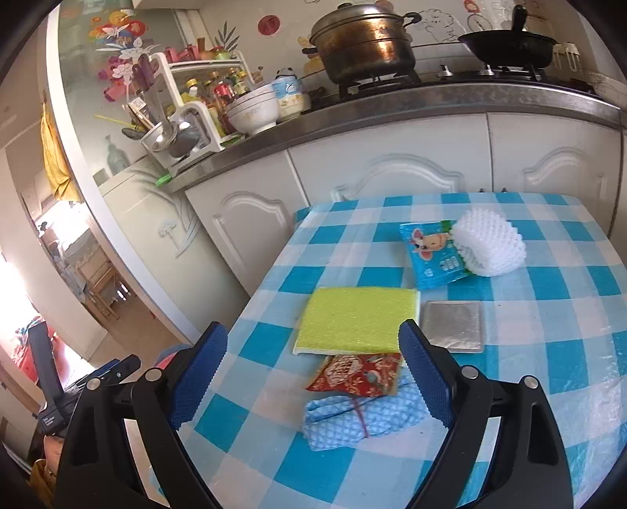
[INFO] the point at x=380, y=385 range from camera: 16 cm
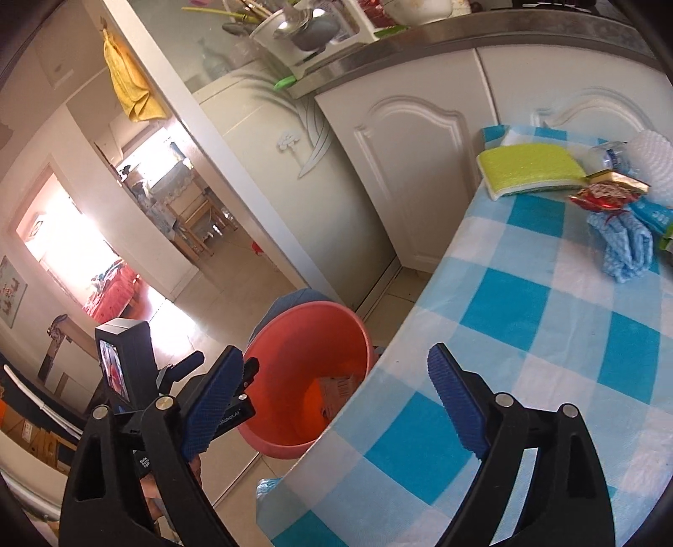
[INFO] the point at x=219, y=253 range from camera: 227 cm
